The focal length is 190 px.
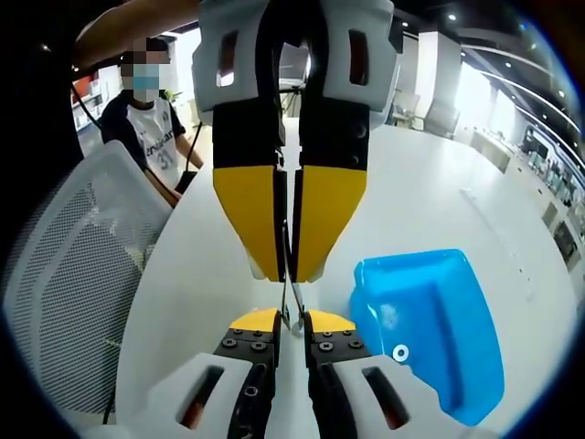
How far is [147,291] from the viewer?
0.531ft

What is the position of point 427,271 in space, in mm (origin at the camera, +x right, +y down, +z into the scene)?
(124, 44, 146)

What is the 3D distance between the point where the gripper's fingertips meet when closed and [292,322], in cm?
3.4

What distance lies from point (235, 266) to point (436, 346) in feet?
0.72

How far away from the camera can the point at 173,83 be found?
271.2 cm

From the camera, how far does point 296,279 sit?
7.5 centimetres

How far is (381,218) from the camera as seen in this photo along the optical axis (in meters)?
0.25

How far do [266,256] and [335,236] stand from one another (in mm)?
26

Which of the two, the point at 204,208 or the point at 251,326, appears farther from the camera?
the point at 204,208

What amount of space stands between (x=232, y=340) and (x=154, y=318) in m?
0.14

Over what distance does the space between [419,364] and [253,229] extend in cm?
17.7

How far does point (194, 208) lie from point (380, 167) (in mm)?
350

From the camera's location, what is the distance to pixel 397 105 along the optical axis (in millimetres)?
2410

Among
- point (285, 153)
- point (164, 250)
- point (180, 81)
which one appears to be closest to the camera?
point (164, 250)

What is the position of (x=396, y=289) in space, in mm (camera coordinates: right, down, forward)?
(97, 63, 158)

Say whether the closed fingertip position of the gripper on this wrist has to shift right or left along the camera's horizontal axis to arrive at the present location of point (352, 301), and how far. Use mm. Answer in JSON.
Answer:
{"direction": "right", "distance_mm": 46}

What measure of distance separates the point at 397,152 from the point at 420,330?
1.422 ft

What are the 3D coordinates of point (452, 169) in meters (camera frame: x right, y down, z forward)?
(0.433, -0.148, 0.385)

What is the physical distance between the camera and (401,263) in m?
0.14

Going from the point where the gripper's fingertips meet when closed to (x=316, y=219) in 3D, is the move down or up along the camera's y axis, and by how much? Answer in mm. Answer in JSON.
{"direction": "up", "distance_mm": 63}

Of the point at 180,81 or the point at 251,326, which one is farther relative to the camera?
the point at 180,81

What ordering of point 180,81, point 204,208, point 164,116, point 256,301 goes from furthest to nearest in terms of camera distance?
1. point 180,81
2. point 164,116
3. point 204,208
4. point 256,301

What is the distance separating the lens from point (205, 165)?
37.1cm

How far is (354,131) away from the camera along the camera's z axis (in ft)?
0.17

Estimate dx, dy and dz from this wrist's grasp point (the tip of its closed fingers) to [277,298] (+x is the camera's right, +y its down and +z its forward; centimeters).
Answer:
(-1.9, 0.7, 4.3)

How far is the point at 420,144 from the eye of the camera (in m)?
0.50

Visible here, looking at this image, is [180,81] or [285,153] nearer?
[285,153]
